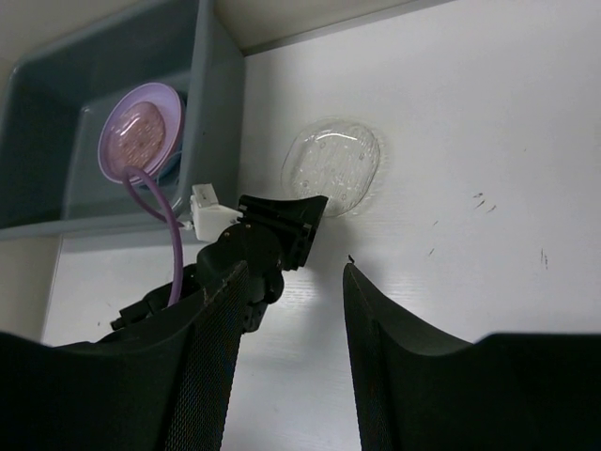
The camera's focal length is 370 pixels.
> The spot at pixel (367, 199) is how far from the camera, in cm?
49.9 cm
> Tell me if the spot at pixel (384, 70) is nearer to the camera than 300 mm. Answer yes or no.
no
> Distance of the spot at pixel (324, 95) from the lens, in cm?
56.6 cm
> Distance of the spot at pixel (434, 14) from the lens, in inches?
20.3 in
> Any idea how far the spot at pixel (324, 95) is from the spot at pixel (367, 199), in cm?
18.6 cm
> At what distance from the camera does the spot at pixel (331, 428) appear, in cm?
45.4 cm
